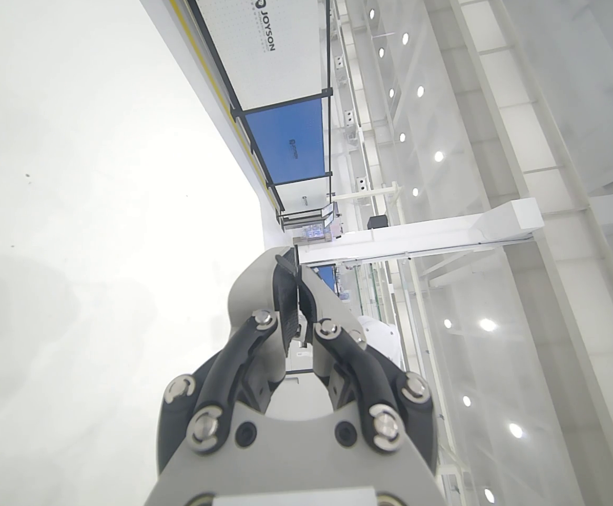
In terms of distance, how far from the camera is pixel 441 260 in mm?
5197

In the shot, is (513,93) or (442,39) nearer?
(513,93)

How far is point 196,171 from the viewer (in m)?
0.387

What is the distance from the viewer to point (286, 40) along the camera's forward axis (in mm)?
1801

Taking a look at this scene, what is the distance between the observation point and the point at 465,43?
4071 millimetres

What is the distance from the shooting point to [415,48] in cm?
506.3

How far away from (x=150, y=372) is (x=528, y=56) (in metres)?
5.164

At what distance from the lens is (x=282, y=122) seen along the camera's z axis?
2.523 m

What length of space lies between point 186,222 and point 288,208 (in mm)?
4025

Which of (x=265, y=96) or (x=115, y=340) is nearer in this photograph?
(x=115, y=340)

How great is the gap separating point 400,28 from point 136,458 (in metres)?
7.629

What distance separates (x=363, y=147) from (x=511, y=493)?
739.9cm

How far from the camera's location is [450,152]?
456.9cm

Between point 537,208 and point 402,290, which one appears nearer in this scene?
point 537,208

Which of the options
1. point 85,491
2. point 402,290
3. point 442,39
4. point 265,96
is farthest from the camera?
point 402,290

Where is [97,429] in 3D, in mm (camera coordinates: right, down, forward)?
(-160, 135, 165)

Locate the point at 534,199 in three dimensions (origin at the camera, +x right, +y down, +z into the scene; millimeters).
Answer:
(3068, -728, 3315)

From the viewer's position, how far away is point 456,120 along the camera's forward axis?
4429mm

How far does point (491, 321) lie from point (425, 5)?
5905 mm

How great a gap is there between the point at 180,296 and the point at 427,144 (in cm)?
595.5

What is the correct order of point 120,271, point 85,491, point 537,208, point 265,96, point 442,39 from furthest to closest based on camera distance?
point 442,39
point 537,208
point 265,96
point 120,271
point 85,491

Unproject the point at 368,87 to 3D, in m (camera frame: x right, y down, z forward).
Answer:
(1.615, -4.363, 6.524)

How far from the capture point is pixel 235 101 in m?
2.200
